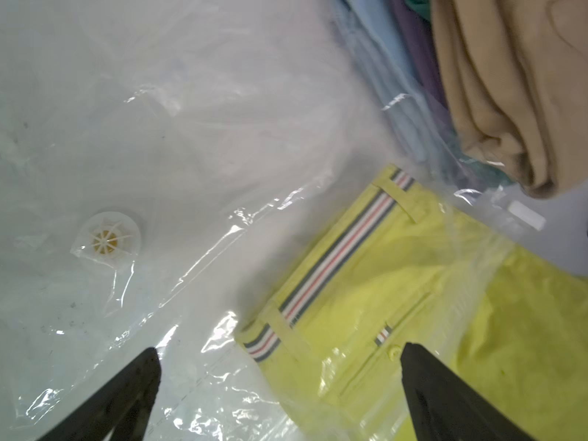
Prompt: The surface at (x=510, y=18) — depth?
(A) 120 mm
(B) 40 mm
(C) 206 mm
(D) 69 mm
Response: (C)

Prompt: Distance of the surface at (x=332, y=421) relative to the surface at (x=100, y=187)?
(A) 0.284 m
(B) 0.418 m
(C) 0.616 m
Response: (A)

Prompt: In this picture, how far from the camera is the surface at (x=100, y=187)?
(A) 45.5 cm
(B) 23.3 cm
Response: (B)

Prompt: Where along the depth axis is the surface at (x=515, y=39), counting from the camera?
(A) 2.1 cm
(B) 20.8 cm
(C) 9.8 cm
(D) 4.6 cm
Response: (B)

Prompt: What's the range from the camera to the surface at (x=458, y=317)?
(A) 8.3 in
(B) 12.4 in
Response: (A)

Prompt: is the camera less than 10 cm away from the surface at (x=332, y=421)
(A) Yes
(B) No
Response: (B)

